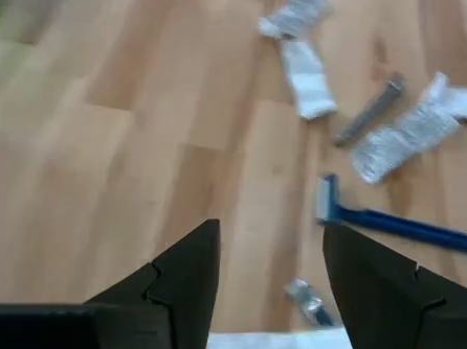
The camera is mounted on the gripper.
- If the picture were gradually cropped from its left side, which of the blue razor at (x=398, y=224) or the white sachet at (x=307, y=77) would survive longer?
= the blue razor
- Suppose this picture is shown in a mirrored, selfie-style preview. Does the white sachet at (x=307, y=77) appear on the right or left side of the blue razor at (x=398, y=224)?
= right
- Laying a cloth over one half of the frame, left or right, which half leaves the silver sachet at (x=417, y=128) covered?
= right
